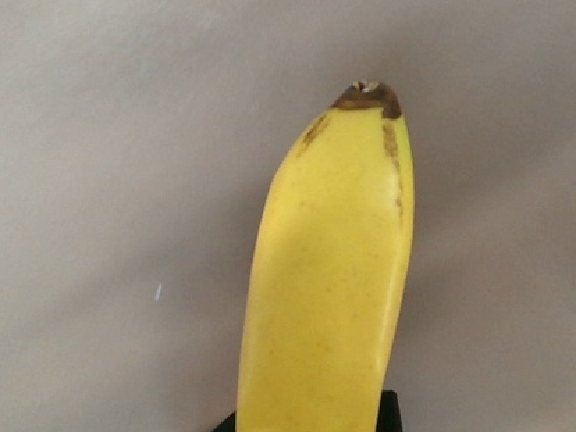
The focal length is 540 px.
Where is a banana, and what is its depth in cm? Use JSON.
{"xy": [333, 250], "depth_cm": 11.3}
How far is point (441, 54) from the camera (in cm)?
19.0
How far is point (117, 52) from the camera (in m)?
0.184
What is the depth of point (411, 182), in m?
0.120
